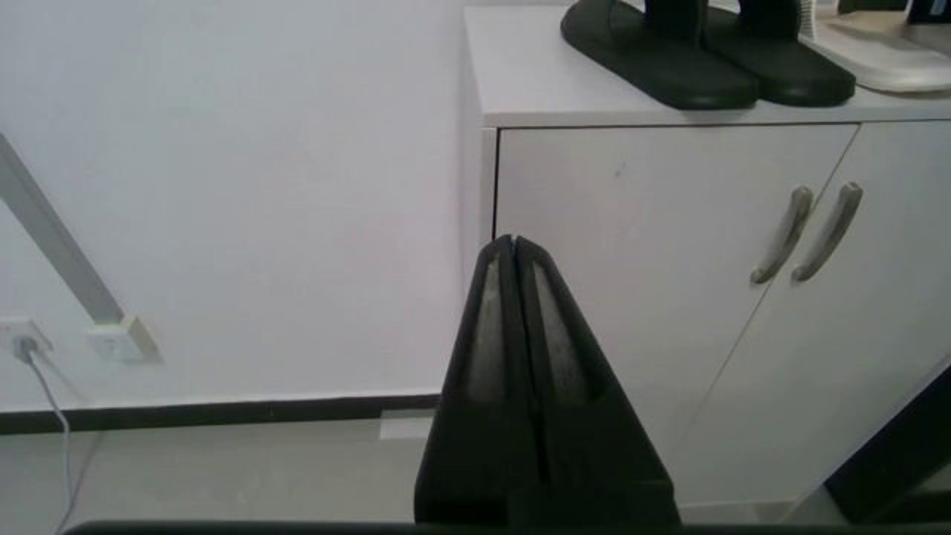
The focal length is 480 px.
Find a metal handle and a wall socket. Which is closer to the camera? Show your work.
Metal handle: pixel (850, 193), depth ≈ 32.6 cm
Wall socket: pixel (15, 326), depth ≈ 68.0 cm
Compare the depths: 32.6 < 68.0
Closer: metal handle
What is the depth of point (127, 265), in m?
0.630
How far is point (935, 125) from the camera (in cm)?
31.9
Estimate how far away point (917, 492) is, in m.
0.667
